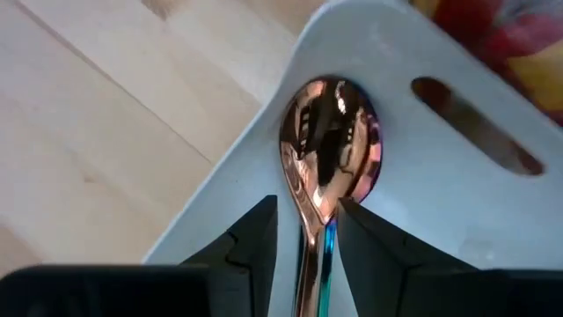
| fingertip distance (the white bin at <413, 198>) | 78 millimetres |
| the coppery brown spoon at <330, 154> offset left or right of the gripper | right 13 millimetres |
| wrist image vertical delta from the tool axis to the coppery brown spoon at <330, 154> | up 9 millimetres |
